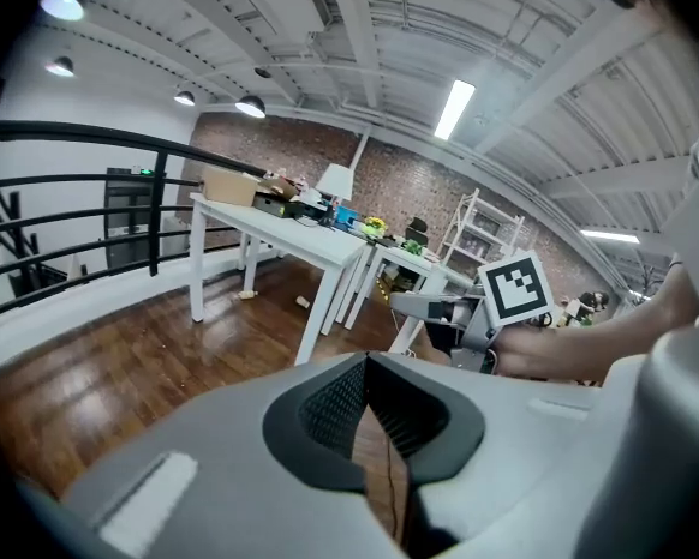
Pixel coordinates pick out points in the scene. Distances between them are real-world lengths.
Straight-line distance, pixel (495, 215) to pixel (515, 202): 82.9cm.
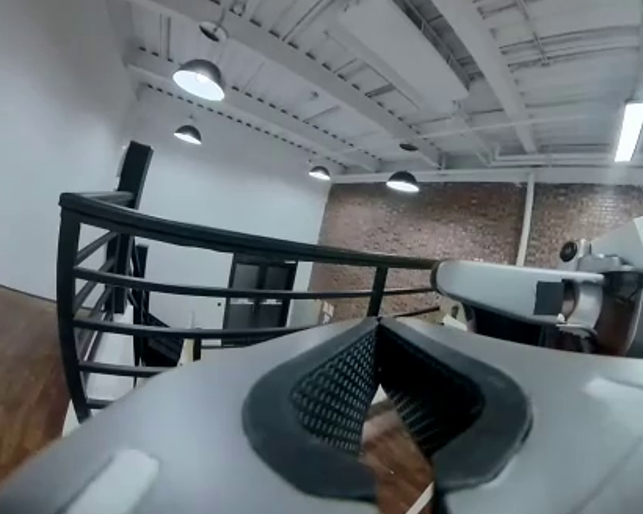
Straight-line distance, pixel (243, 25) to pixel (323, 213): 565.2cm.
